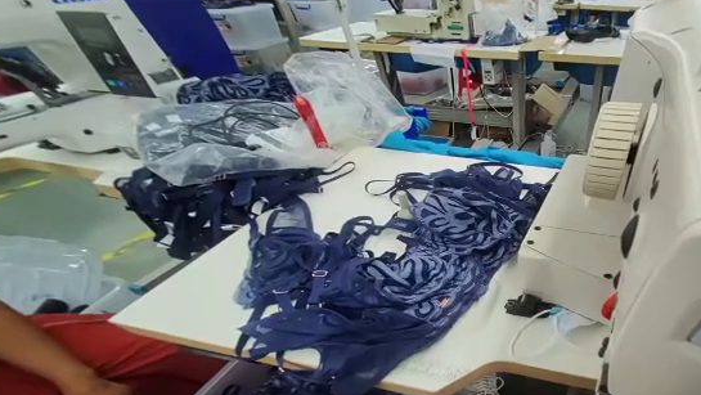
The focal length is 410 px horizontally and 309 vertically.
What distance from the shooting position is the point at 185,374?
962 millimetres

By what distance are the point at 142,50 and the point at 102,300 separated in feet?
3.029

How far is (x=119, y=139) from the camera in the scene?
1179mm

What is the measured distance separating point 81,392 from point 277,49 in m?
4.566

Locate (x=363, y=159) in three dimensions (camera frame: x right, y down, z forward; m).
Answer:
(0.033, -0.097, 0.885)

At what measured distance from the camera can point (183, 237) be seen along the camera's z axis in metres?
0.866

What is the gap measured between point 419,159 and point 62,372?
2.644ft

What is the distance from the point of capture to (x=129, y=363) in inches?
37.94

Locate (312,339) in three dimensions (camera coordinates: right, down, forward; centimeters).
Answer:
(-4.4, 20.4, 47.2)

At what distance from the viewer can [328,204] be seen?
0.772m

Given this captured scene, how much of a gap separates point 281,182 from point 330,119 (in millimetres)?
259

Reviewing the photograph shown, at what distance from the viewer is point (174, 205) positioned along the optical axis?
86.9cm

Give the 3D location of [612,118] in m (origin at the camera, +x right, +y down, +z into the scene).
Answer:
(0.126, -0.057, 0.187)

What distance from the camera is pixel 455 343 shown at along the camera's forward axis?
42.5 centimetres

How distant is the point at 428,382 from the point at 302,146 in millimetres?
628

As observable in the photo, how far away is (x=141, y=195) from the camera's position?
94.6cm

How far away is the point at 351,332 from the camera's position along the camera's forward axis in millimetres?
452
